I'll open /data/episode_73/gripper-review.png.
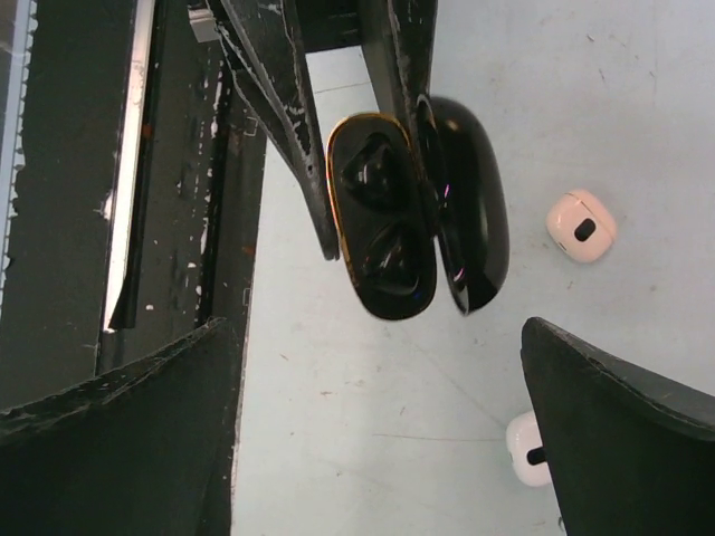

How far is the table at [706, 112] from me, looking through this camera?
39.6 centimeters
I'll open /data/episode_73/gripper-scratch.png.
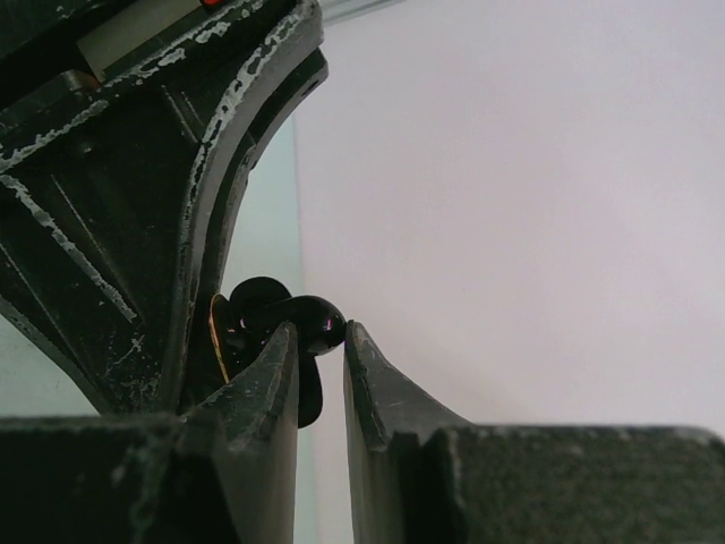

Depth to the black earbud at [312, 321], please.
14.3 centimeters
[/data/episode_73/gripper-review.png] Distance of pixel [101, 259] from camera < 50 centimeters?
yes
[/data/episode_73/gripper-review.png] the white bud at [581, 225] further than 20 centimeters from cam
yes
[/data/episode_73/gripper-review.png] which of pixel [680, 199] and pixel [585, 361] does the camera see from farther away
pixel [680, 199]
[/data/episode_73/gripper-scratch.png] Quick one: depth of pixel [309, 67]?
14.3 centimeters
